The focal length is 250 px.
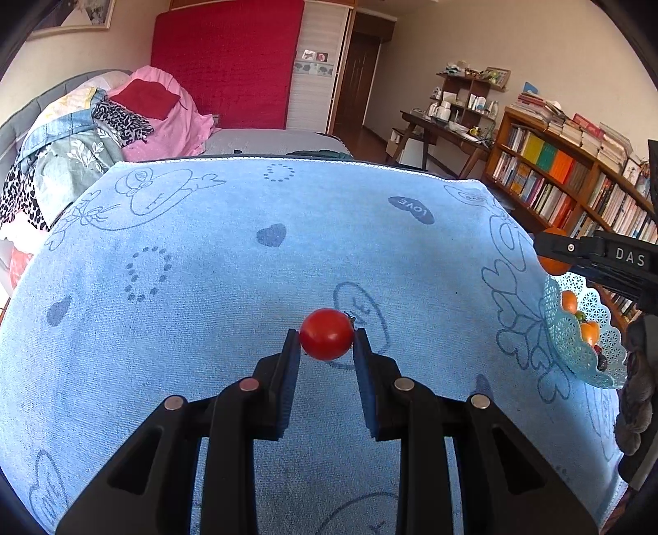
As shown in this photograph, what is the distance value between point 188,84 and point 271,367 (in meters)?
3.246

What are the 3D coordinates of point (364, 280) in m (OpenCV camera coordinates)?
(0.036, 0.008, 0.237)

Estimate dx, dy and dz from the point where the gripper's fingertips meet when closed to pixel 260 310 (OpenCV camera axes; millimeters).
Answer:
(-51, -4, 60)

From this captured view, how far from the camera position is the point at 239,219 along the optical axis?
26.3 centimetres

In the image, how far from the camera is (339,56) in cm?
237.9

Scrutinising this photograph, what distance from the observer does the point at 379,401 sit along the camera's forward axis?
70 millimetres

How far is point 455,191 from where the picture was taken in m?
0.456

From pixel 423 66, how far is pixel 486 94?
1510mm

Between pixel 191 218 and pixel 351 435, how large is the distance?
259 millimetres

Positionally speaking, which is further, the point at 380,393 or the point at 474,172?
the point at 474,172

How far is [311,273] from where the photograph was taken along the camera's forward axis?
0.753 feet

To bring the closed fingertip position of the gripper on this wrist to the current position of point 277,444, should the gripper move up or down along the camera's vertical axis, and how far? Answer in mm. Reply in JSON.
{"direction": "down", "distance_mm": 69}

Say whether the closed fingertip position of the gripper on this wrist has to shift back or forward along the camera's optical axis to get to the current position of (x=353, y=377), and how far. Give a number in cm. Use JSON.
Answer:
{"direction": "forward", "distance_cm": 3.6}

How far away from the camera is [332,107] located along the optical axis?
9.349ft

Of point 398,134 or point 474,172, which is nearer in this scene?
point 474,172

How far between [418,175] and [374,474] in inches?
20.10

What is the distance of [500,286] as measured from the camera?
266 millimetres

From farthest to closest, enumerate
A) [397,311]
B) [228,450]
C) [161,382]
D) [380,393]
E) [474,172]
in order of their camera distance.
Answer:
[474,172], [397,311], [161,382], [380,393], [228,450]

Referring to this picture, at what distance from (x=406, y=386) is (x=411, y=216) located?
0.305 meters

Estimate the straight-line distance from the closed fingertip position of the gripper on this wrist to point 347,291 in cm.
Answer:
9.7

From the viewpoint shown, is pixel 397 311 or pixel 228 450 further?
pixel 397 311

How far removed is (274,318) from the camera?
0.620 ft

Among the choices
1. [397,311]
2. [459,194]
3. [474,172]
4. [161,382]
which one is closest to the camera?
[161,382]

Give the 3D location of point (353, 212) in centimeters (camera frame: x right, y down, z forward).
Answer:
(3.5, -7.5, 31.7)

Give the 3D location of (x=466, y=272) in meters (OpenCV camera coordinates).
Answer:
(0.169, 0.001, 0.273)

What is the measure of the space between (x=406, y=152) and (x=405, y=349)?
9.526 ft

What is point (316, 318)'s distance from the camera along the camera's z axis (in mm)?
121
